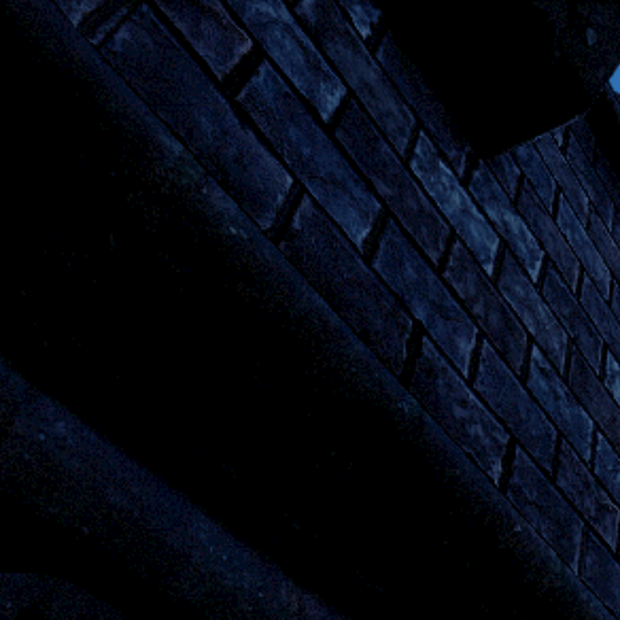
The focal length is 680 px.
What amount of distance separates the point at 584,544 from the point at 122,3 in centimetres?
150

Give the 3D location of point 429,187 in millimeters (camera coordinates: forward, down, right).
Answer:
(1510, -255, 256)

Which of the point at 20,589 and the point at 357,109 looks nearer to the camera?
the point at 20,589

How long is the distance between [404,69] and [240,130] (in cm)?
60

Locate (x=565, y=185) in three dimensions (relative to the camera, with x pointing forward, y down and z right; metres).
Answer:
(2.12, -0.36, 0.77)

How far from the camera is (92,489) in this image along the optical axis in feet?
2.69

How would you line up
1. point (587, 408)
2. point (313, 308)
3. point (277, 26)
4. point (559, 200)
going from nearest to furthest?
point (313, 308)
point (277, 26)
point (587, 408)
point (559, 200)

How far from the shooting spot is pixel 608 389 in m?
1.97

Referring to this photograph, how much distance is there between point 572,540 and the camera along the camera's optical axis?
1572 mm

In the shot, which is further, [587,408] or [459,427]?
[587,408]

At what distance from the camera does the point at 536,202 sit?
192cm

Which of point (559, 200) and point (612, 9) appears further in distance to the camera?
point (559, 200)

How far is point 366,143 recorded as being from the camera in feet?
4.50

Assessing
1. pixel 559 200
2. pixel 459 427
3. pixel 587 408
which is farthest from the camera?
pixel 559 200

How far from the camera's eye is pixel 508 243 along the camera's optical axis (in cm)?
173

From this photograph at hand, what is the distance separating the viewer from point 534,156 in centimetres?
199

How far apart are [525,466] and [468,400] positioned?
0.25 metres

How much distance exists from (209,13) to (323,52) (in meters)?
0.28

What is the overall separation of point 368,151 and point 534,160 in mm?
809

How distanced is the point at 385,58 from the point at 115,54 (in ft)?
2.35

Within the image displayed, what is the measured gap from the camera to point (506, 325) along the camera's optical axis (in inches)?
63.2

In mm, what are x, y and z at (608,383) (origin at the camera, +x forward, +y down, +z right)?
(1978, 219, 858)

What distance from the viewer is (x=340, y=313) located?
1.17 meters
